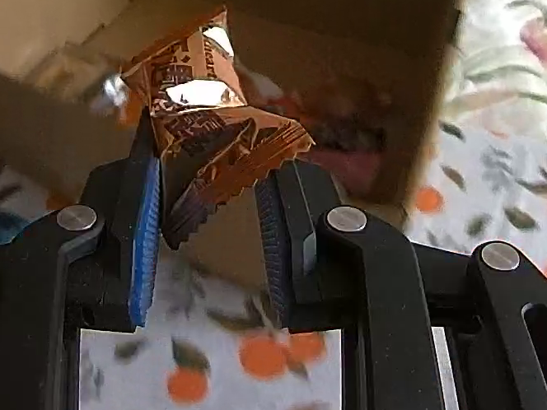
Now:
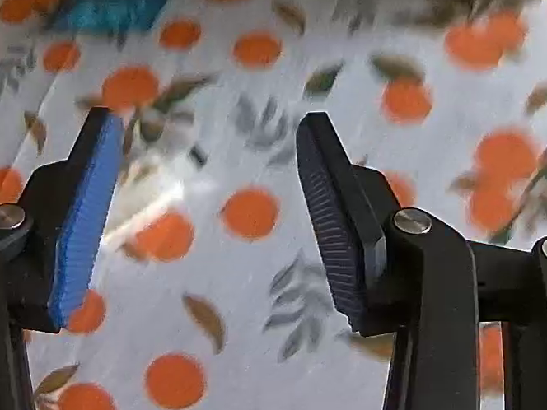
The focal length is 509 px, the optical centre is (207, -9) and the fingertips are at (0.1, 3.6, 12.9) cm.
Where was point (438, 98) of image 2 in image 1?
[211, 391]
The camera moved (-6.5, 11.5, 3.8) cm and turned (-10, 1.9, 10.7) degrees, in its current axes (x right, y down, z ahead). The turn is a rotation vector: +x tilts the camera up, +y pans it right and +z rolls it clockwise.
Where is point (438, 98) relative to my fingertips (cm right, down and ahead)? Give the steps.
Match in image 1: (211, 391)
Lens distortion: significant, but it mostly cancels in the depth
Without the rotation = (211, 391) rotated by (10, -1.9, -10.7) degrees = (253, 258)
Parallax in x = 253 - 438 = -185 px
Pixels from centre = 253 - 207 = 46 px
Depth = (focal length * move right - pixels from centre * move ahead) / parallax = (509 * (-6.5) - 46 * 3.8) / (-185) = (-3308.5 - 174.8) / (-185) = -3483.3 / (-185) = 18.8 cm
Right of the camera ~ 9.4 cm
Down from the camera ~ 4.4 cm
Offset = (right, down, depth) - fingertips = (9.4, 4.4, 18.8) - (0.1, 3.6, 12.9) = (9.3, 0.8, 5.9) cm
Between the fingers? no
